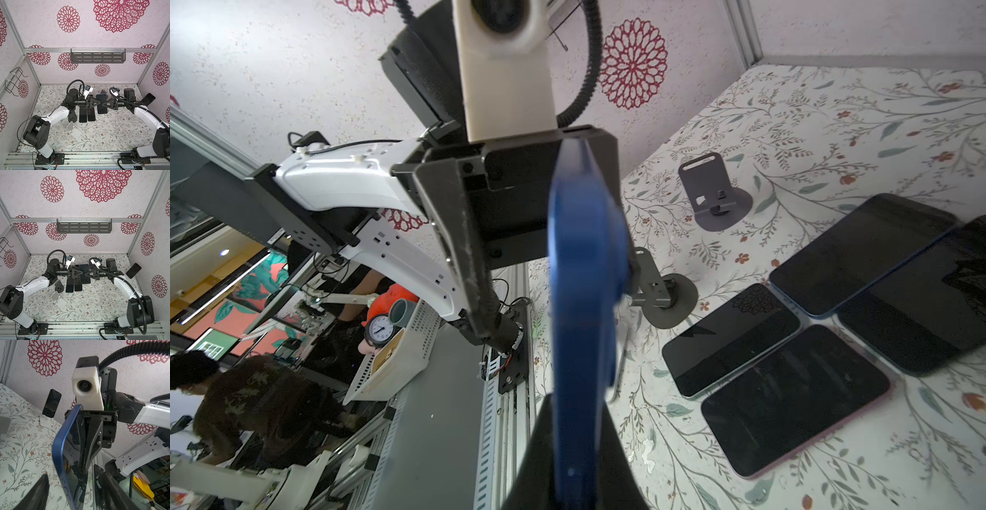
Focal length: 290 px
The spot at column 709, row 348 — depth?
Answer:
around 13 inches
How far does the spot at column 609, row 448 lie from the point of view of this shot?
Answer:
around 3 inches
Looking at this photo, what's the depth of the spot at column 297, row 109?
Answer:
around 24 inches
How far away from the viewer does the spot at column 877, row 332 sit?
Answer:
around 10 inches
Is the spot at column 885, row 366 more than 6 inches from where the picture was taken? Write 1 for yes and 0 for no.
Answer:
1
